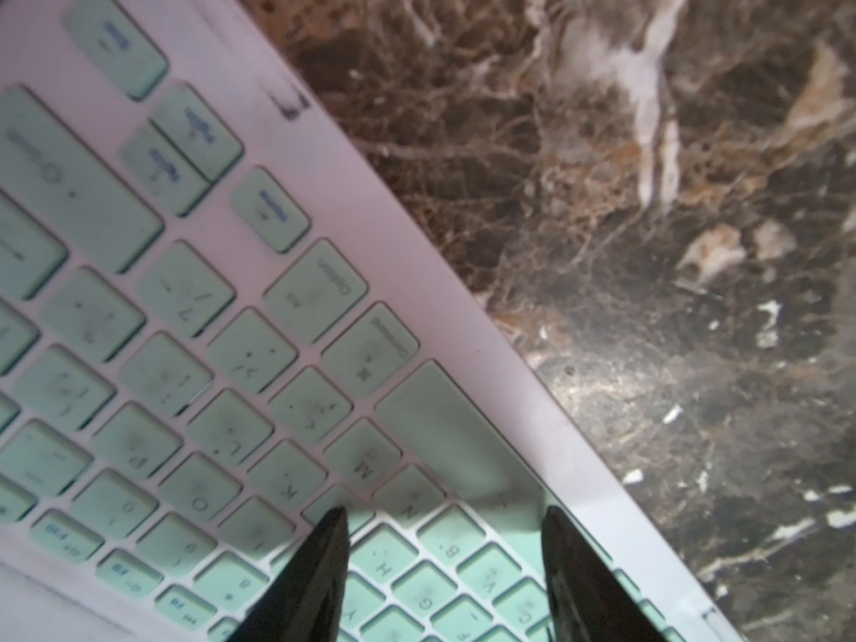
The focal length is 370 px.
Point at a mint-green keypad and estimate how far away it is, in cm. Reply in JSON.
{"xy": [34, 156], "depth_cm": 6.6}
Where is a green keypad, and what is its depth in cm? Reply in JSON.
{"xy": [41, 459], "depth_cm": 8.5}
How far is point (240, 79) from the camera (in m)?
0.067
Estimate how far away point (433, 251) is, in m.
0.080
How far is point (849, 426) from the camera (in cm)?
10.6
